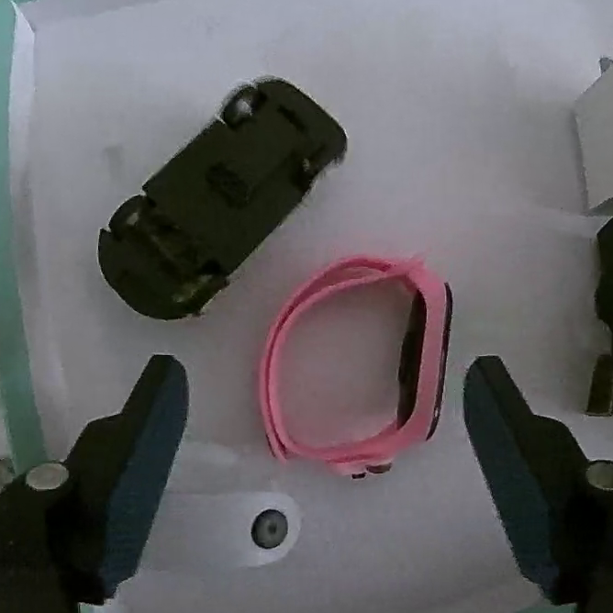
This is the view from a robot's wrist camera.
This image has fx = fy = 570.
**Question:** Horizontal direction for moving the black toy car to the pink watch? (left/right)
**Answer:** right

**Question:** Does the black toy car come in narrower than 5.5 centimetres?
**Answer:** yep

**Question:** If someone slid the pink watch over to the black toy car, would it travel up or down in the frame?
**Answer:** up

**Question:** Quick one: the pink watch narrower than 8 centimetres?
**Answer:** yep

